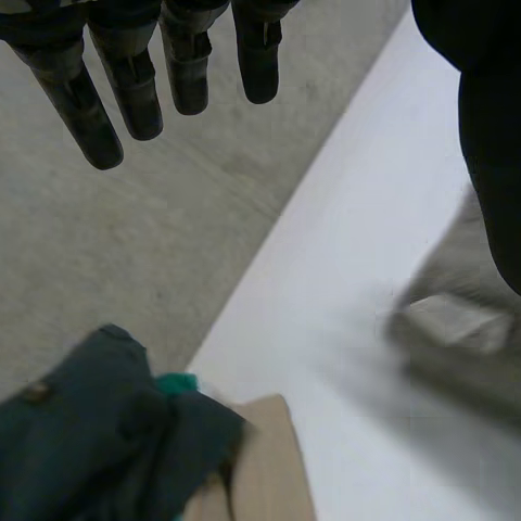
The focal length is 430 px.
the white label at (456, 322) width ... 3.0cm.
